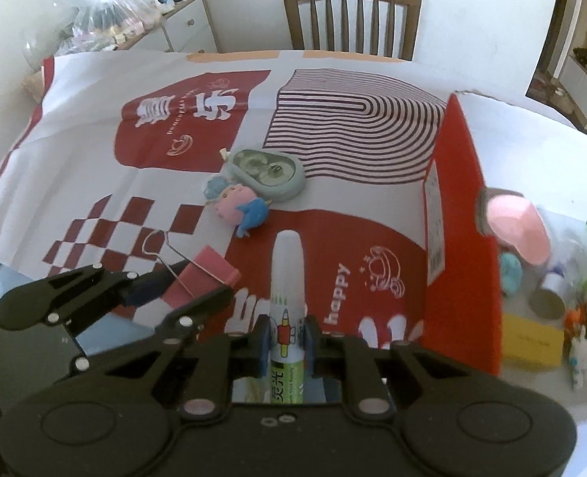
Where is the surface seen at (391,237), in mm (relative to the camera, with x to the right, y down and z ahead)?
(81, -2, 237)

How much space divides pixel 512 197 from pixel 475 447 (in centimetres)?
26.2

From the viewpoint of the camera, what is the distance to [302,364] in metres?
0.124

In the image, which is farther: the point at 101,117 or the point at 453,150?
the point at 101,117

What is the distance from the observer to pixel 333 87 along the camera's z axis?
33.7 cm

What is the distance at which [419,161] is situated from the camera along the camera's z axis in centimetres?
27.4

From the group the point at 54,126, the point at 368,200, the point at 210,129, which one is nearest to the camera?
the point at 368,200

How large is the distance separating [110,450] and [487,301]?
0.140 metres

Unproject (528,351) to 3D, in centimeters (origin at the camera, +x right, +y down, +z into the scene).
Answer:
(16.8, 7.7, 14.8)

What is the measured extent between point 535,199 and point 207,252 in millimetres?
313

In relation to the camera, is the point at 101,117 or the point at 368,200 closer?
the point at 368,200

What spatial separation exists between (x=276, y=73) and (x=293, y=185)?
0.236 metres

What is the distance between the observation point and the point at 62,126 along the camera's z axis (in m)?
0.422

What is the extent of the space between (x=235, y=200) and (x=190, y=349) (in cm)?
17.1

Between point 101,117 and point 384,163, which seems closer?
point 384,163

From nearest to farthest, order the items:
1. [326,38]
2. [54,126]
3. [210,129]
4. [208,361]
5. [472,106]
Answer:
[208,361], [472,106], [210,129], [54,126], [326,38]

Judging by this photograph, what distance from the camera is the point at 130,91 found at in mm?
426

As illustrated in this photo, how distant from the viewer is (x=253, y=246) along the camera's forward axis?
0.247 m

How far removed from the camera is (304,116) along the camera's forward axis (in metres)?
0.316

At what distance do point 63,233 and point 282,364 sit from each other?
1.102 ft

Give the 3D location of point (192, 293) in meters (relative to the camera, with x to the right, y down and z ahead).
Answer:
(-0.066, 0.036, 0.183)

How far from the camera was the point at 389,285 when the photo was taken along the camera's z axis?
218mm

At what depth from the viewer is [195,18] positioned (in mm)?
788
